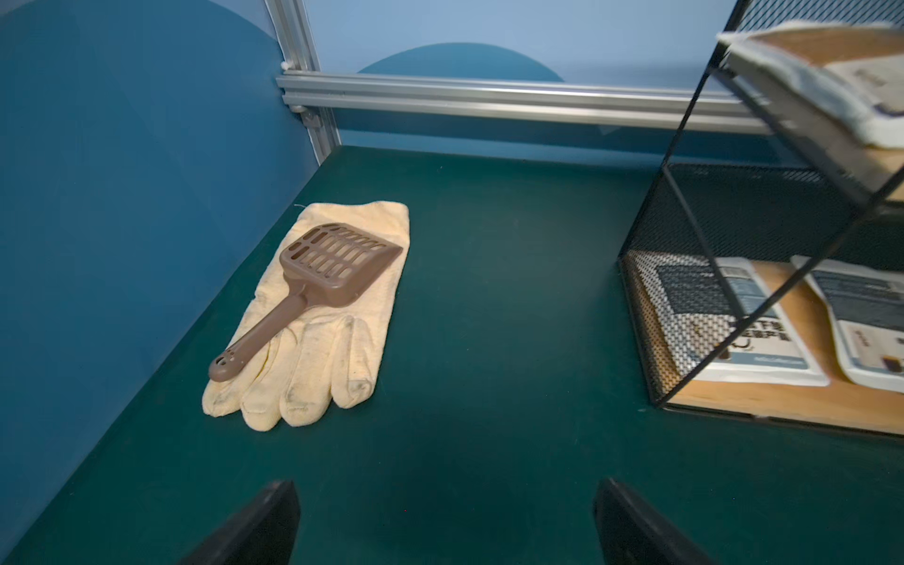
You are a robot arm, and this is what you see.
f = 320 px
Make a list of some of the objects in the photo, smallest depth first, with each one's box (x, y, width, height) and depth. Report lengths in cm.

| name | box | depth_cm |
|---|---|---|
| white pouch | [633, 252, 197, 134] | 24.3 |
| cream fabric glove | [202, 202, 207, 229] | 25.6 |
| brown litter scoop | [209, 223, 193, 159] | 28.7 |
| aluminum profile rail | [276, 69, 492, 65] | 37.5 |

